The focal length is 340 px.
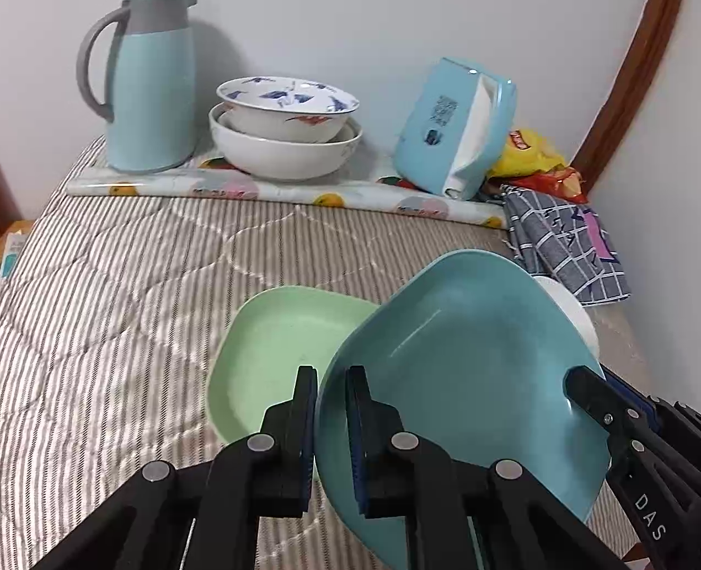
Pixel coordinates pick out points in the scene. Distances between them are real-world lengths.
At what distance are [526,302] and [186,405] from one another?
233 mm

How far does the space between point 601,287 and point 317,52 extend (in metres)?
0.589

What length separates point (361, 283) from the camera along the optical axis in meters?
0.339

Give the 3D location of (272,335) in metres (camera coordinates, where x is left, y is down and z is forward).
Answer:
(0.062, 0.040, 0.261)

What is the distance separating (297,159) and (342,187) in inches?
2.99

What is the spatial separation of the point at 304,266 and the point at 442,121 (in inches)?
10.80

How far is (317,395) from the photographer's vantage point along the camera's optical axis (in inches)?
4.24

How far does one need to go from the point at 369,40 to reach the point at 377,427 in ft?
1.714

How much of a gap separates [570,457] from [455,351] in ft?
0.293

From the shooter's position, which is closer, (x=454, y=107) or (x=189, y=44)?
(x=189, y=44)

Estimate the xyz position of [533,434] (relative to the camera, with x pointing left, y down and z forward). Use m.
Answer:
(-0.095, 0.076, 0.144)

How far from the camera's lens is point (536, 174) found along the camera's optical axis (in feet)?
1.693

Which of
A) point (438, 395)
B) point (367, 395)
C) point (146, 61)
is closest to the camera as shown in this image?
point (367, 395)

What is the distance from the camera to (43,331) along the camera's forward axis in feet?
0.671

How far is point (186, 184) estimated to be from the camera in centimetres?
33.9

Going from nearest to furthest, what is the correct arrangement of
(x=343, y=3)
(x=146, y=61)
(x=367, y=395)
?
(x=367, y=395), (x=146, y=61), (x=343, y=3)

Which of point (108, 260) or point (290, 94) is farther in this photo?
point (290, 94)

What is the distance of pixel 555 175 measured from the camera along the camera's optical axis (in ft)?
1.650

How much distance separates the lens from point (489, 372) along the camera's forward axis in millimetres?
156

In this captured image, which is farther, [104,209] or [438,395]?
[104,209]

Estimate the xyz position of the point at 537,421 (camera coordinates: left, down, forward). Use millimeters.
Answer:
(-99, 70, 148)

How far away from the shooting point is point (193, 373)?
0.234 m

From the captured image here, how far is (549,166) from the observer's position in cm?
50.4
